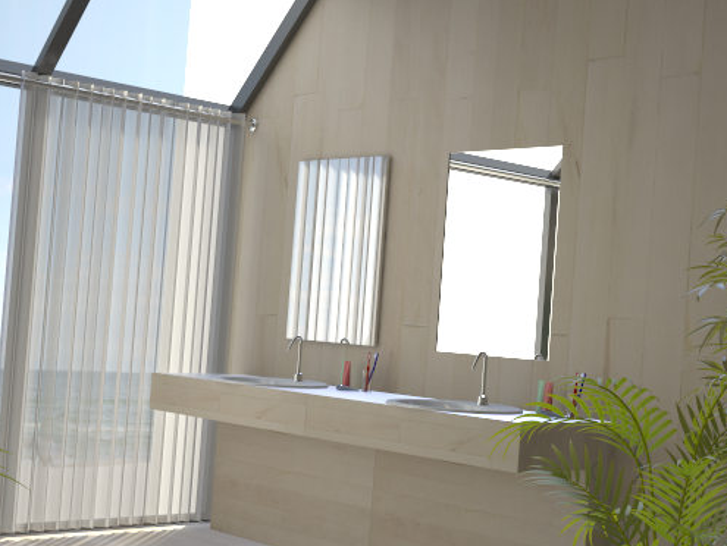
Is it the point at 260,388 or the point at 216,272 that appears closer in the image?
the point at 260,388

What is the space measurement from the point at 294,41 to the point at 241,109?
18.9 inches

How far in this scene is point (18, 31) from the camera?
1615cm

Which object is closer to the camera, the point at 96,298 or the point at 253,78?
the point at 96,298

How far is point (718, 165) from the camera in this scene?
4.58 metres

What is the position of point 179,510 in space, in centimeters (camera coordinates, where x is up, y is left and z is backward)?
(-117, 90, -653)

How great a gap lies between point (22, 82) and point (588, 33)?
8.38ft

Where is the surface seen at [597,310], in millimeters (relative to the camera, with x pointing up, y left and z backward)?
(-145, -901, -4960)

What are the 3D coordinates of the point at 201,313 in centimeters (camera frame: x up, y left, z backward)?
(-20, 80, -660)

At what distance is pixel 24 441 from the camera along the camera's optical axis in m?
6.05

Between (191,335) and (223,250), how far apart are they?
1.55ft

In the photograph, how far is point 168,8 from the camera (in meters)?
16.8

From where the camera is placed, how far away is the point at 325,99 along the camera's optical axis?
6.35 m

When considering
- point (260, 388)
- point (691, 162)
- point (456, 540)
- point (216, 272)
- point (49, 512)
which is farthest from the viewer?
point (216, 272)

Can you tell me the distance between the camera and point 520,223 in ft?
17.4

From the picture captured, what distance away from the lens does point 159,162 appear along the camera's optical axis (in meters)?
6.42

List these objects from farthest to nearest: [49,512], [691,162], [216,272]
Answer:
[216,272]
[49,512]
[691,162]

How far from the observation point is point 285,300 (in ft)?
21.2

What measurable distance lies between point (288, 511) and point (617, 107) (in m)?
2.47

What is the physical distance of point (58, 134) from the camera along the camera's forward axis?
6.08 metres

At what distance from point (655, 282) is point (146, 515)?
2982 mm

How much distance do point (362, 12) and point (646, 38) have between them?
1.73m
